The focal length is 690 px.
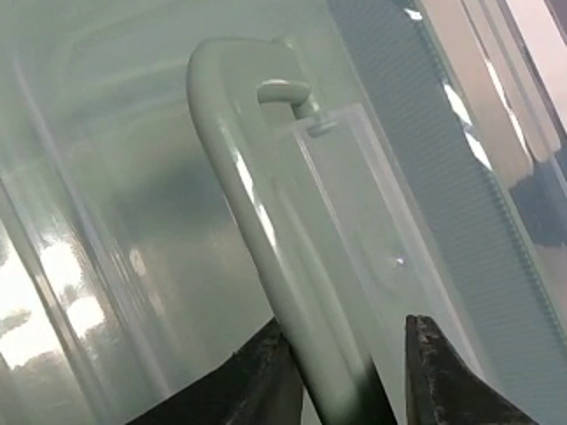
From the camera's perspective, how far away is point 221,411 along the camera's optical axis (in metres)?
0.091

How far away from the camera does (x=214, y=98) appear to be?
132mm

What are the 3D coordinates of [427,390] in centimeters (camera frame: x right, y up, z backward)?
(2.1, -2.6, -9.6)

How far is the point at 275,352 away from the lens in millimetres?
118

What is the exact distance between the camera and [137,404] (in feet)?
0.628

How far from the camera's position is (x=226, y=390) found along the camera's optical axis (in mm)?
99

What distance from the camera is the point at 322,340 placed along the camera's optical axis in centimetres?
12.6

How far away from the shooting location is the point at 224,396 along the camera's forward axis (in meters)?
0.097

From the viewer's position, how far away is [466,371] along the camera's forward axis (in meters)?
0.103

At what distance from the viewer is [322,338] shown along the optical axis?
0.413 ft

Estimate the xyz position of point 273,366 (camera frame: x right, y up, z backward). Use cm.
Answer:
(-0.1, -2.5, -11.1)

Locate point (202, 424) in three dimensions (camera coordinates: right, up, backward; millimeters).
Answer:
(-10, -27, -87)
